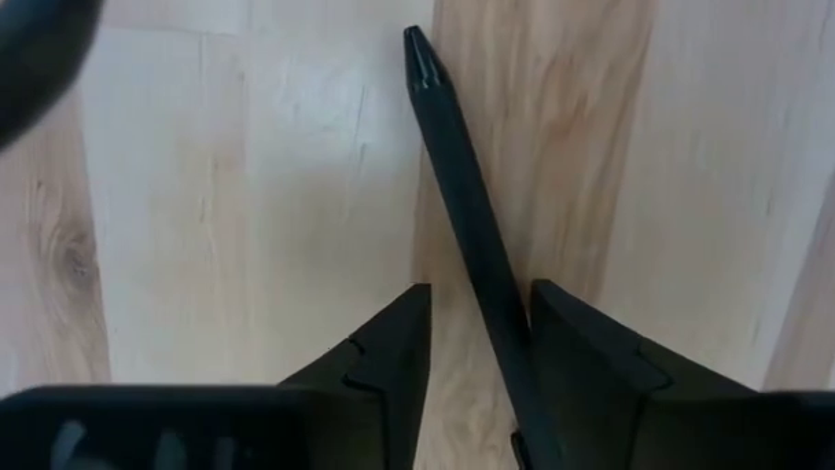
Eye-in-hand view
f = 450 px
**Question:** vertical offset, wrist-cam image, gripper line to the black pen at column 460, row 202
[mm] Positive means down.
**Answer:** -28

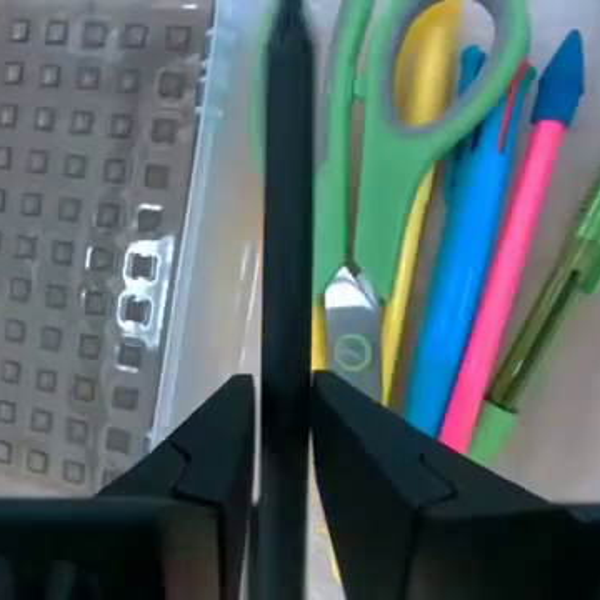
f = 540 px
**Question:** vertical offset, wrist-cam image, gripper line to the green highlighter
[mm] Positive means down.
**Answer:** -25

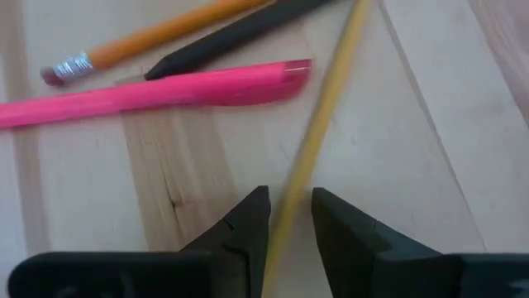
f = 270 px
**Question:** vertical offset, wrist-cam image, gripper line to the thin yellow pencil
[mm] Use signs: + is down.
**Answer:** -22

